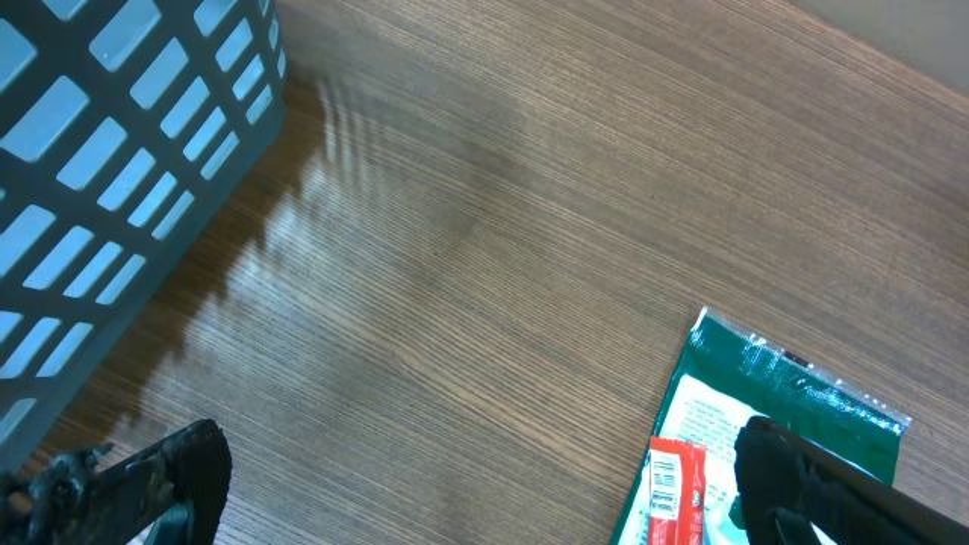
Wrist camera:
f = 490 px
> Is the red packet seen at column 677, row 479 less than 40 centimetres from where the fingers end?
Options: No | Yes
Yes
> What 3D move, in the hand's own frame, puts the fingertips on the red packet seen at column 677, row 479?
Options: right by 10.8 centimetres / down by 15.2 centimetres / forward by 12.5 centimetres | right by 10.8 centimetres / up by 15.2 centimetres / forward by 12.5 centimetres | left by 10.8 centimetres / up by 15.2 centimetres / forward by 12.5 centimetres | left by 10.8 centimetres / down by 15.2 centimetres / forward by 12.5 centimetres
right by 10.8 centimetres / down by 15.2 centimetres / forward by 12.5 centimetres
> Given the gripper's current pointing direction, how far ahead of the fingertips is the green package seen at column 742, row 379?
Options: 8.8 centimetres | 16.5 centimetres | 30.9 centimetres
16.5 centimetres
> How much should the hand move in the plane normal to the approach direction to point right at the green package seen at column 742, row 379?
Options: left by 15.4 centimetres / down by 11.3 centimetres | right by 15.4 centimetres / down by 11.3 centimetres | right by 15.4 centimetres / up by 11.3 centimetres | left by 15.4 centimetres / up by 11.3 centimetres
right by 15.4 centimetres / down by 11.3 centimetres
